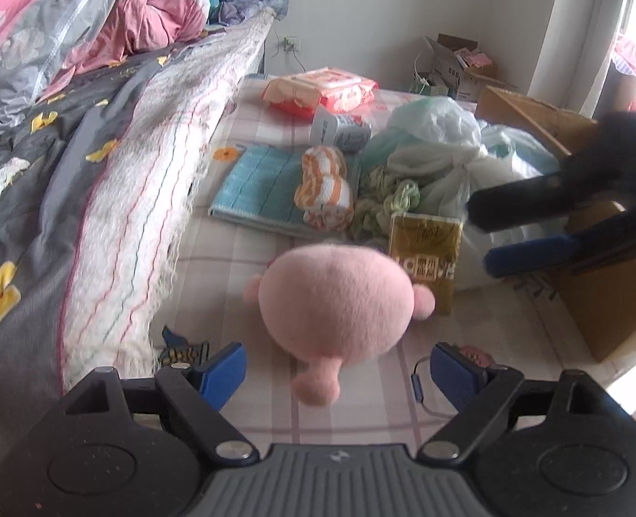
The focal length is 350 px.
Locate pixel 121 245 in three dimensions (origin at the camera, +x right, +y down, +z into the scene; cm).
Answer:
(-13.8, -1.0, 21.8)

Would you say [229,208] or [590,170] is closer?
[590,170]

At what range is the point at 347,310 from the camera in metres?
0.19

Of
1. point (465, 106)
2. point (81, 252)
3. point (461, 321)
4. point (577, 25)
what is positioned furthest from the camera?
point (577, 25)

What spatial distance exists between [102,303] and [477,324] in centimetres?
28.5

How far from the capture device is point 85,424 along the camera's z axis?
0.06m

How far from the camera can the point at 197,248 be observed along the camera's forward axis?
30.5 cm

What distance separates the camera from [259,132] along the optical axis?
0.48 metres

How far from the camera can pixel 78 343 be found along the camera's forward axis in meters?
0.16

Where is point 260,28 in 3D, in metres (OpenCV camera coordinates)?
(-0.227, -0.860, 1.097)

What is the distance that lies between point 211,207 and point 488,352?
0.932 ft

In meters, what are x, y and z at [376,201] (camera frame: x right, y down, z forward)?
(0.055, -0.053, 0.324)

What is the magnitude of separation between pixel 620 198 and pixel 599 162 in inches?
0.79

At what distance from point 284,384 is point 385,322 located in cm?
8.6

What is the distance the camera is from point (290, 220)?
1.089 ft

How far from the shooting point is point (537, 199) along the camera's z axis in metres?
0.12

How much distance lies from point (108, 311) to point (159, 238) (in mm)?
80

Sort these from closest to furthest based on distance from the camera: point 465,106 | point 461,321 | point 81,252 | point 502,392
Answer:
point 502,392 < point 81,252 < point 461,321 < point 465,106

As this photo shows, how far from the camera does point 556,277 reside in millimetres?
311

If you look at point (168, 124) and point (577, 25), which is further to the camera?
point (577, 25)

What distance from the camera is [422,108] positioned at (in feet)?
1.11

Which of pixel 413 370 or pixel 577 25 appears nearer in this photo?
pixel 413 370

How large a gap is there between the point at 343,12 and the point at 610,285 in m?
1.99
